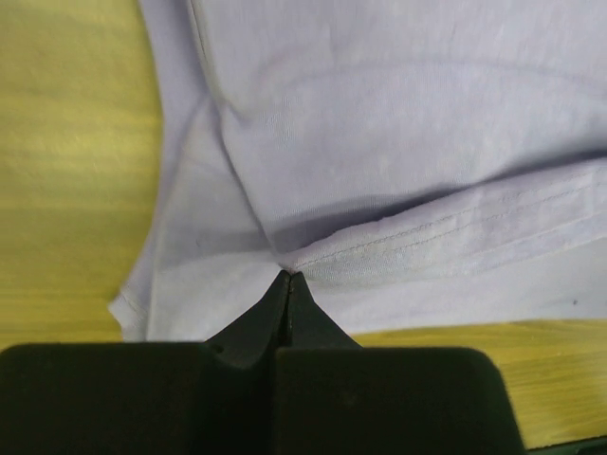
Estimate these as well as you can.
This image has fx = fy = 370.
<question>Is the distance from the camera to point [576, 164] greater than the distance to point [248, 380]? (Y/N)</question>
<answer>Y</answer>
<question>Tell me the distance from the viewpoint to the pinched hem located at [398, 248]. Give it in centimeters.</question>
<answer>16.9 centimeters.</answer>
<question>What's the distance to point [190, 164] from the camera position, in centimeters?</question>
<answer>13.7 centimeters, roughly.</answer>
